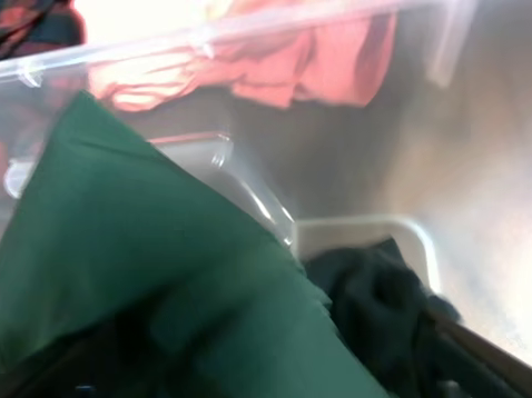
1. Give me the side offset to the pink garment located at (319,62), measured from the fingertips. (Unit: mm) Don't use digits.
thirty-six millimetres to the right
2. how far do the fingers have to go forward to get to the pink garment
(Unit: mm) Don't use digits.
one hundred fifty-seven millimetres
